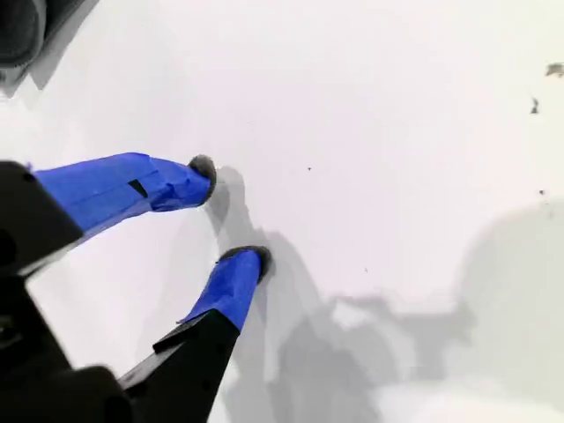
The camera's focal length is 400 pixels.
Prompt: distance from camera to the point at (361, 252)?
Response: Roughly 4.8 inches from the viewpoint.

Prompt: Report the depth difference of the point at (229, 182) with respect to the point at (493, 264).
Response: About 1.7 inches.

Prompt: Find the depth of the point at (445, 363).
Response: Approximately 4.4 inches.

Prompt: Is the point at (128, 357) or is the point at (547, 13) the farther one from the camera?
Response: the point at (128, 357)

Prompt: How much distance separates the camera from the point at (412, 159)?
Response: Estimated at 4.3 inches.

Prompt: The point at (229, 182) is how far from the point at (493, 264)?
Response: It comes to 3.5 inches.

